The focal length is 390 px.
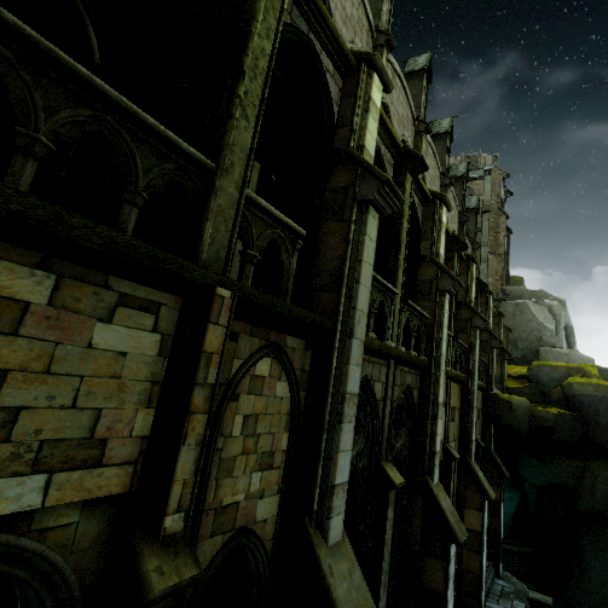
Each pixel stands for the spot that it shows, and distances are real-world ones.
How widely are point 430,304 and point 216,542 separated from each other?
8878 millimetres

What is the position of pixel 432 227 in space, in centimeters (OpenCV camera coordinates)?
(416, -250, 1213)

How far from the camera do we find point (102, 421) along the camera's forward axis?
11.5ft

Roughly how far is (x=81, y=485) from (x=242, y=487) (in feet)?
7.09

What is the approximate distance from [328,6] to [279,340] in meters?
12.6

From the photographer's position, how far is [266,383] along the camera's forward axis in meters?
5.43

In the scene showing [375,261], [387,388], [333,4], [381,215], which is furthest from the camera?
[333,4]

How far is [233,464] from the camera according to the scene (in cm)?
496

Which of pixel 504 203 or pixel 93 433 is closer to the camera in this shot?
pixel 93 433

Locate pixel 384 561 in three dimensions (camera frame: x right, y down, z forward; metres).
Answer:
(1.69, 5.23, 8.29)

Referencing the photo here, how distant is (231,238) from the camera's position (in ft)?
15.1

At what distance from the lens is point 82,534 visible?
11.5ft

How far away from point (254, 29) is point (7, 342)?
445 cm

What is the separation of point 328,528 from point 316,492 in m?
0.53

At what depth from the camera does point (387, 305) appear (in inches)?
350

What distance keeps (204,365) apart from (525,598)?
2090 centimetres

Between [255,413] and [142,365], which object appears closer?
[142,365]

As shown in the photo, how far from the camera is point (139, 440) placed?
382 cm

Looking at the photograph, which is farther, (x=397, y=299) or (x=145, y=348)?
(x=397, y=299)

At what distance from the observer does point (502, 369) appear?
26142 mm

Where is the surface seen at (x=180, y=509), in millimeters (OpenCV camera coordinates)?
(-1173, 1956, 3972)

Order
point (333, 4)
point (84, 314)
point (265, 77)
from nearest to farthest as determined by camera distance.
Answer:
point (84, 314)
point (265, 77)
point (333, 4)

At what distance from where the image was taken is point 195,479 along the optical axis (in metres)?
4.09
